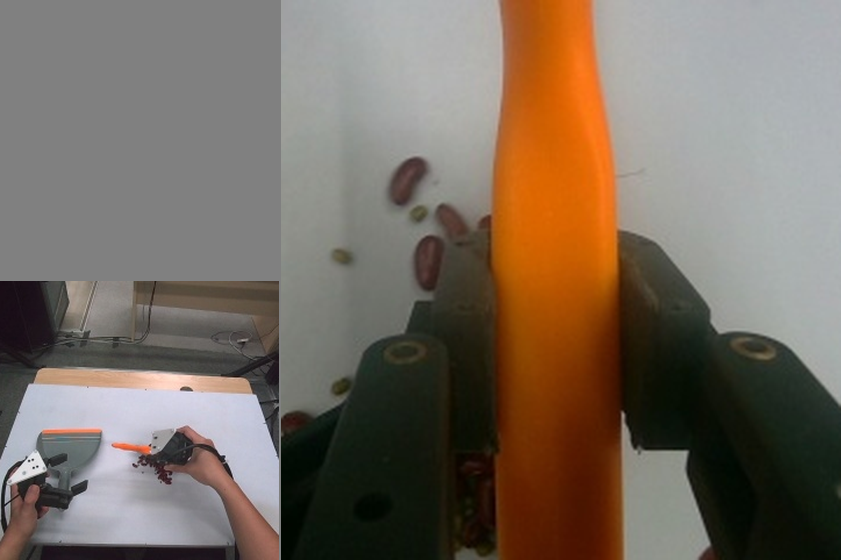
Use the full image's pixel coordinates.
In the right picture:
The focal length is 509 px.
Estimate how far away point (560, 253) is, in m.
0.077
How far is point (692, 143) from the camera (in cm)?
19.9
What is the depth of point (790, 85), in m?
0.226
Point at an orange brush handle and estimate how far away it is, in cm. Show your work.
Location: (555, 234)
Edges: (494, 281), (618, 279)
Size in the image = √((618 - 494)² + (281 - 279)²) = 124 px
True size ≈ 2.0 cm
Depth = focal length × true size / size in the image = 509 × 2.0 / 124 = 8.2 cm
